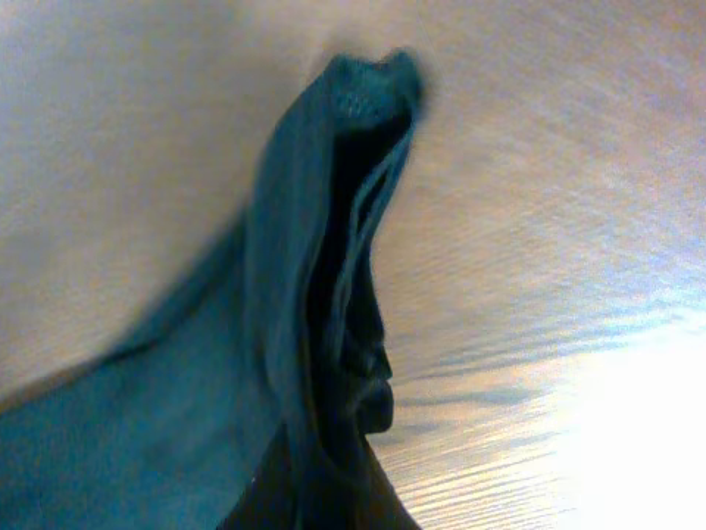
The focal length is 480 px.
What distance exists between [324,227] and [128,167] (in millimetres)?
112

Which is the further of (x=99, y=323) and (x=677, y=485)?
(x=99, y=323)

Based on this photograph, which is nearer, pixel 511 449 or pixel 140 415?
pixel 511 449

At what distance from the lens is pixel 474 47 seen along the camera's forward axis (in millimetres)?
187

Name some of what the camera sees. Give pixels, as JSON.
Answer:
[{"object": "pinched fabric", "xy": [294, 265]}]

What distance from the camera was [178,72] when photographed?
222 millimetres

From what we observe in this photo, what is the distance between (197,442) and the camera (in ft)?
0.728

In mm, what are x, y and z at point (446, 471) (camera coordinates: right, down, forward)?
(37, 82, 192)

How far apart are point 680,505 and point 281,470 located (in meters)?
0.168

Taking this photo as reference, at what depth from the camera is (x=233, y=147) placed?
215mm

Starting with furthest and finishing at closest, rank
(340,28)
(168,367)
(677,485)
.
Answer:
(168,367)
(340,28)
(677,485)

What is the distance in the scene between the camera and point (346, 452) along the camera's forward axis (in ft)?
0.245

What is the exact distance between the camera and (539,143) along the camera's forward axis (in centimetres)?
18.1

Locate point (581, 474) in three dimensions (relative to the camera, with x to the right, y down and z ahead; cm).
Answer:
(8.3, 7.6, 17.9)

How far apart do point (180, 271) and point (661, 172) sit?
0.199m

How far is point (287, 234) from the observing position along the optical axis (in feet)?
0.667

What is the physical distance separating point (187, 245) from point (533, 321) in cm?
15.4

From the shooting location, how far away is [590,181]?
17.7cm
